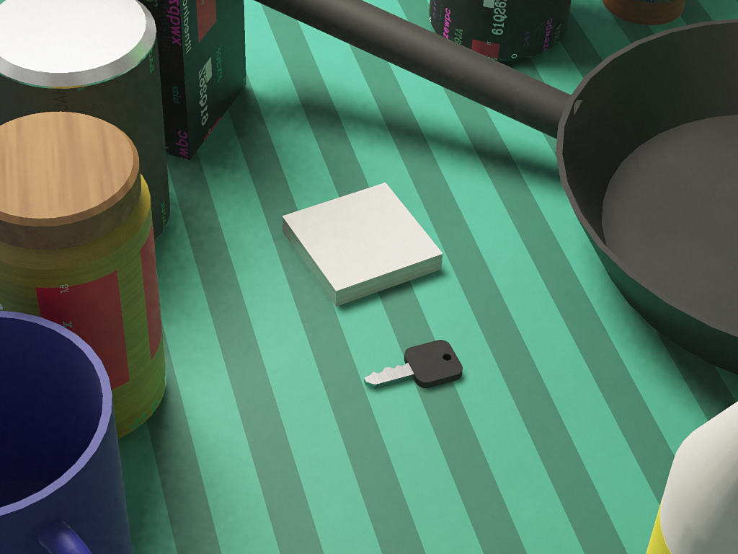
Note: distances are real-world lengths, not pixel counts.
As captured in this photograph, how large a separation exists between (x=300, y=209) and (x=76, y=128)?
17.8cm

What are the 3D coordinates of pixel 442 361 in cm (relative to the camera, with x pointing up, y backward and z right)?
(-3.6, -63.6, 3.2)

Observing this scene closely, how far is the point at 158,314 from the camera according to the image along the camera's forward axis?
58.5 cm

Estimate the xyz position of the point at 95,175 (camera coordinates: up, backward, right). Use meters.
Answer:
(0.036, -0.530, -0.098)

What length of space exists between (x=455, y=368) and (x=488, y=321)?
0.036 metres

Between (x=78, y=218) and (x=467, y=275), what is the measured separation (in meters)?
0.221

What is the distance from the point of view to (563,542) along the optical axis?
57.6 cm

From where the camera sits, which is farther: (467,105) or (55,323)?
(467,105)

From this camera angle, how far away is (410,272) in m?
0.673

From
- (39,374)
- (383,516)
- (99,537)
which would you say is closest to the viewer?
(99,537)

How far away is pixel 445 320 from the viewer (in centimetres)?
65.9

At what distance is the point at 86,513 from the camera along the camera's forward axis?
0.488m

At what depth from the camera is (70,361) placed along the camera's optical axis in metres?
0.521

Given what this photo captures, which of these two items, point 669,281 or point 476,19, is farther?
point 476,19

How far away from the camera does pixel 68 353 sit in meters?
0.519

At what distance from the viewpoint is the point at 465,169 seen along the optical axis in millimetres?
734

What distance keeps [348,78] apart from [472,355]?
20.5 cm

